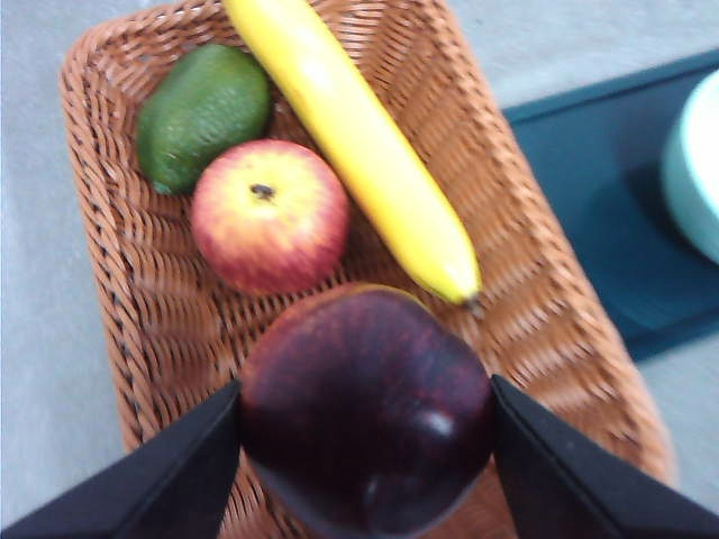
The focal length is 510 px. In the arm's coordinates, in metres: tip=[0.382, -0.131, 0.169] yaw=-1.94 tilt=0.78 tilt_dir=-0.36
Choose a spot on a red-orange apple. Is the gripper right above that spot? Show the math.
Red-orange apple: at (271, 212)
Going straight down, the gripper lands at: (372, 392)
Error right in the image ≈ -0.041 m
Error up in the image ≈ 0.085 m
Image right, in the arm's axes = (cos(yaw), sin(yaw)) = (cos(-1.94), sin(-1.94)) = (-0.361, -0.933)
Image up, in the arm's axes = (-sin(yaw), cos(yaw)) = (0.933, -0.361)
Move = error right × image right + error up × image up = -0.041 × (-0.361, -0.933) + 0.085 × (0.933, -0.361) = (0.094, 0.008) m
New position = tip + move = (0.382, -0.131) + (0.094, 0.008) = (0.476, -0.123) m
Distance to move = √(0.094² + 0.008²) = 0.094 m
Lined up (within 0.02 m)? 0.094 ≥ 0.02, so no
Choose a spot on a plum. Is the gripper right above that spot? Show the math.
Plum: at (366, 417)
Going straight down, the gripper lands at: (372, 392)
Error right in the image ≈ 0.000 m
Error up in the image ≈ -0.010 m
Image right, in the arm's axes = (cos(yaw), sin(yaw)) = (cos(-1.94), sin(-1.94)) = (-0.361, -0.933)
Image up, in the arm's axes = (-sin(yaw), cos(yaw)) = (0.933, -0.361)
Move = error right × image right + error up × image up = 0.000 × (-0.361, -0.933) + (-0.010) × (0.933, -0.361) = (-0.009, 0.004) m
New position = tip + move = (0.382, -0.131) + (-0.009, 0.004) = (0.373, -0.127) m
Distance to move = √((-0.009)² + 0.004²) = 0.010 m
Lined up (within 0.02 m)? 0.010 < 0.02, so yes
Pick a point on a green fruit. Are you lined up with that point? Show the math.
Green fruit: at (202, 113)
Going straight down, the gripper lands at: (372, 392)
Error right in the image ≈ -0.079 m
Error up in the image ≈ 0.144 m
Image right, in the arm's axes = (cos(yaw), sin(yaw)) = (cos(-1.94), sin(-1.94)) = (-0.361, -0.933)
Image up, in the arm's axes = (-sin(yaw), cos(yaw)) = (0.933, -0.361)
Move = error right × image right + error up × image up = -0.079 × (-0.361, -0.933) + 0.144 × (0.933, -0.361) = (0.163, 0.022) m
New position = tip + move = (0.382, -0.131) + (0.163, 0.022) = (0.545, -0.109) m
Distance to move = √(0.163² + 0.022²) = 0.164 m
Lined up (within 0.02 m)? 0.164 ≥ 0.02, so no
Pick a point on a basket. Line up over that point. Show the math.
Basket: at (562, 326)
Going straight down, the gripper lands at: (372, 392)
Error right in the image ≈ 0.083 m
Error up in the image ≈ 0.045 m
Image right, in the arm's axes = (cos(yaw), sin(yaw)) = (cos(-1.94), sin(-1.94)) = (-0.361, -0.933)
Image up, in the arm's axes = (-sin(yaw), cos(yaw)) = (0.933, -0.361)
Move = error right × image right + error up × image up = 0.083 × (-0.361, -0.933) + 0.045 × (0.933, -0.361) = (0.012, -0.094) m
New position = tip + move = (0.382, -0.131) + (0.012, -0.094) = (0.394, -0.225) m
Distance to move = √(0.012² + (-0.094)²) = 0.095 m
Lined up already (within 0.02 m)? 0.095 ≥ 0.02, so no
